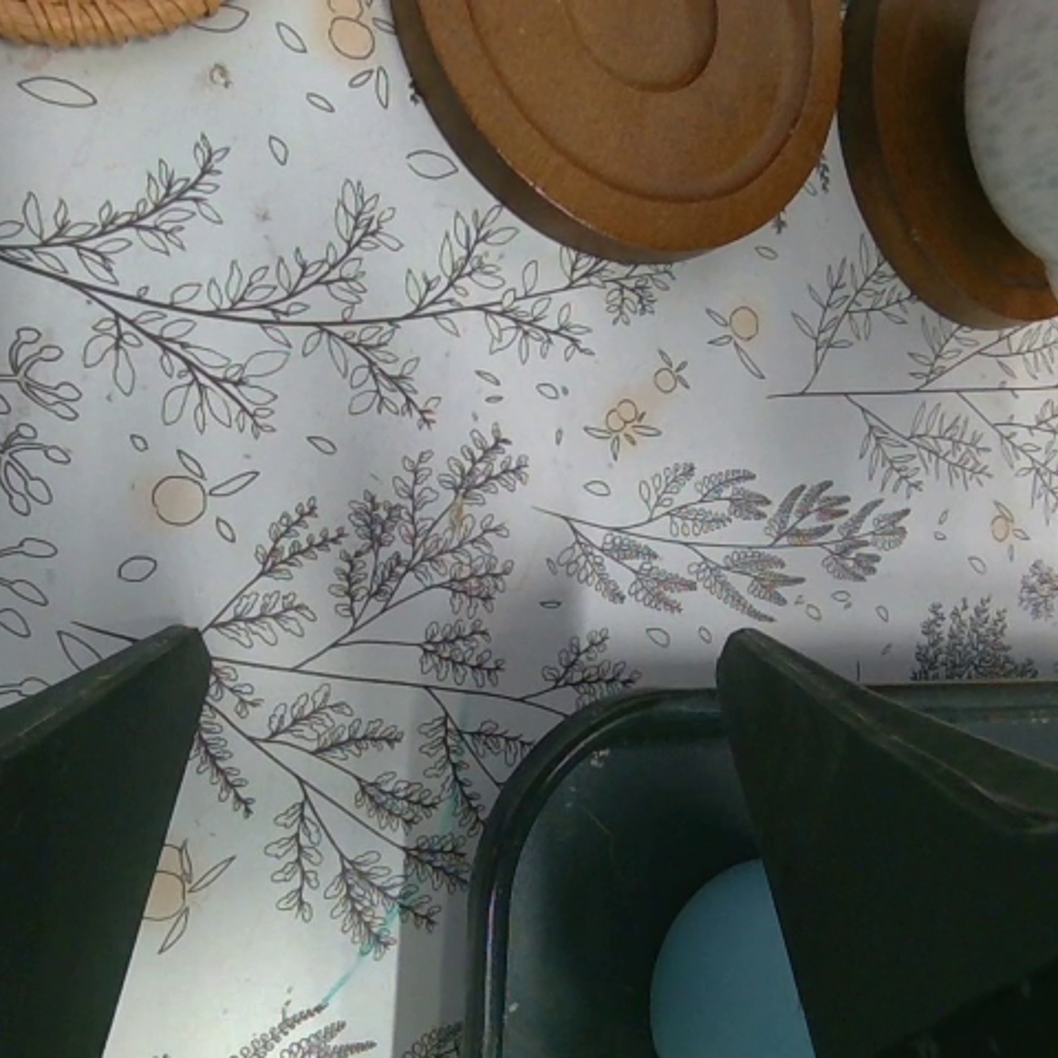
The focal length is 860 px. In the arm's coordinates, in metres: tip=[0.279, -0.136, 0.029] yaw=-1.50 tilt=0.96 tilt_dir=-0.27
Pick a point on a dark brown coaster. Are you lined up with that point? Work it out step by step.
Dark brown coaster: at (644, 131)
Where the gripper would land, going straight down: (414, 635)
Gap right in the picture ≈ 0.047 m
Gap up in the picture ≈ 0.105 m
Picture right, in the arm's axes = (cos(yaw), sin(yaw)) = (cos(-1.50), sin(-1.50)) = (0.071, -0.997)
Picture up, in the arm's axes = (-sin(yaw), cos(yaw)) = (0.997, 0.071)
Move = gap right × picture right + gap up × picture up = 0.047 × (0.071, -0.997) + 0.105 × (0.997, 0.071) = (0.108, -0.039) m
Target = tip + move = (0.279, -0.136) + (0.108, -0.039) = (0.387, -0.175) m
Length of the move = √(0.108² + (-0.039)²) = 0.115 m
Lined up (within 0.02 m)? 0.115 ≥ 0.02, so no
